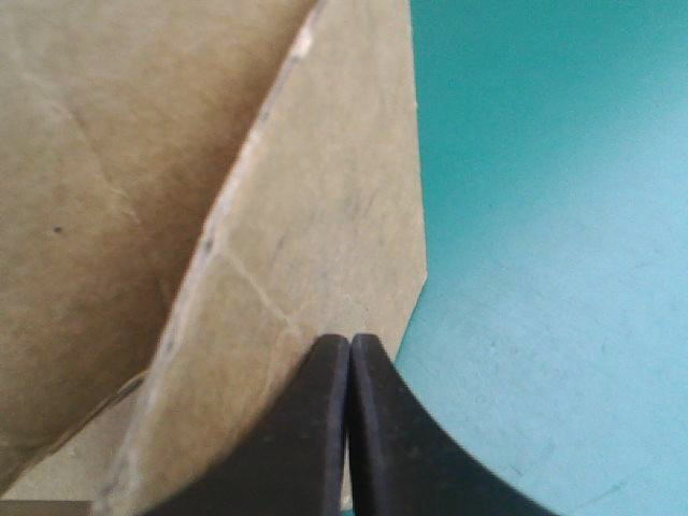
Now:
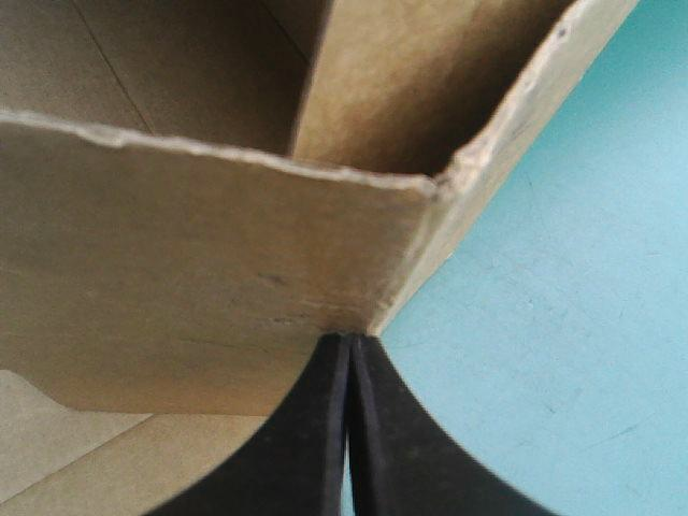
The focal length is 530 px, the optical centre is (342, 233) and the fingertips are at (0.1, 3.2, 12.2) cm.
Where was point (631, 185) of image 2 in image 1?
[611, 186]
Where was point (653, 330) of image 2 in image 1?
[645, 362]
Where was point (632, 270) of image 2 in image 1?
[617, 290]
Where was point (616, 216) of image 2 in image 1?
[595, 227]
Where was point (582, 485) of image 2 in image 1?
out of view
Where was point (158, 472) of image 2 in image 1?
out of view
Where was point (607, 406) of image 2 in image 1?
[588, 462]
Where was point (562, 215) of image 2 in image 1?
[529, 236]
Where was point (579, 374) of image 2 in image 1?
[553, 426]
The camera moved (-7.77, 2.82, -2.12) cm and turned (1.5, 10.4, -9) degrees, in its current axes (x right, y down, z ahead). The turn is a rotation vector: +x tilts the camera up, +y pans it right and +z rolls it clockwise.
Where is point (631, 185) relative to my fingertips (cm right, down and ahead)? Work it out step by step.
Same point in image 1: (611, 186)
Lens distortion: small
Without the rotation = (611, 186) rotated by (-1.5, -10.4, 9) degrees = (502, 235)
Disparity in x = 502 - 631 = -129 px
Pixels from centre = 502 - 342 = 160 px
Depth = (focal length * move right - pixels from centre * move ahead) / disparity = (530 * (-7.77) - 160 * (-2.12)) / (-129) = (-4118.1 - (-339.2)) / (-129) = -3778.9 / (-129) = 29.3 cm
Right of the camera ≈ 15.8 cm
Down from the camera ≈ -2.6 cm
Offset = (right, down, depth) - fingertips = (15.8, -2.6, 29.3) - (0.1, 3.2, 12.2) = (15.7, -5.8, 17.1) cm
Would closing now pinch that exact spot? no
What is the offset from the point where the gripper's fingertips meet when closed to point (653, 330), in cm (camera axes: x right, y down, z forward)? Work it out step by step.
Same point in image 1: (645, 362)
Lens distortion: small
Without the rotation = (645, 362) rotated by (-1.5, -10.4, 9) degrees = (508, 402)
Disparity in x = 508 - 653 = -145 px
Pixels from centre = 508 - 342 = 166 px
Depth = (focal length * move right - pixels from centre * move ahead) / disparity = (530 * (-7.77) - 166 * (-2.12)) / (-145) = (-4118.1 - (-351.92)) / (-145) = -3766.18 / (-145) = 26.0 cm
Right of the camera ≈ 15.0 cm
Down from the camera ≈ 4.7 cm
Offset = (right, down, depth) - fingertips = (15.0, 4.7, 26.0) - (0.1, 3.2, 12.2) = (14.9, 1.5, 13.8) cm
Would closing now pinch that exact spot? no
